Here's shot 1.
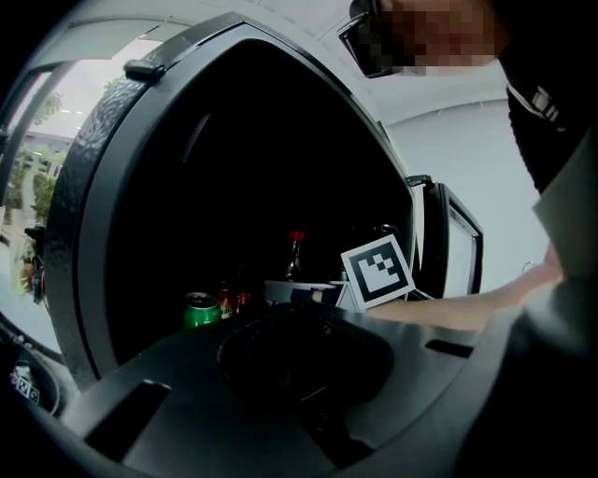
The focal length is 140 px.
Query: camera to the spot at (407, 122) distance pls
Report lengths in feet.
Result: Roughly 4.0 ft
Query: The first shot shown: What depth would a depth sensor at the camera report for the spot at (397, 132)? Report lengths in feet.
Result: Roughly 4.4 ft
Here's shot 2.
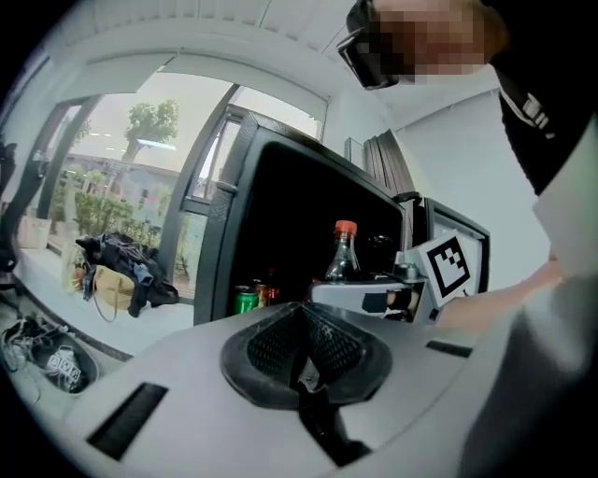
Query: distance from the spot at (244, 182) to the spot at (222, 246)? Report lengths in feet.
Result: Roughly 0.2 ft
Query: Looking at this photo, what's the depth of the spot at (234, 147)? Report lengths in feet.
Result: Roughly 0.4 ft
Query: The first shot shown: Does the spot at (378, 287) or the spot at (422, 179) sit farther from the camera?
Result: The spot at (422, 179)
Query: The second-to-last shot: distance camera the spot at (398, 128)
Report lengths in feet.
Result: Roughly 4.4 ft
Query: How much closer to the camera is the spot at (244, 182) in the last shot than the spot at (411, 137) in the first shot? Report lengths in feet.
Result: 3.5 ft
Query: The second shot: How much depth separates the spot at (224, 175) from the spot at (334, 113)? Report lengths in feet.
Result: Roughly 3.0 ft
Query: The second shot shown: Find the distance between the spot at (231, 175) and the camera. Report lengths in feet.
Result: Roughly 0.4 ft
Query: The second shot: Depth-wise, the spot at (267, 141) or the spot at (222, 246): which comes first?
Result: The spot at (222, 246)
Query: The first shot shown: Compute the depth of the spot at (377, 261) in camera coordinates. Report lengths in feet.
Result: Roughly 0.4 ft
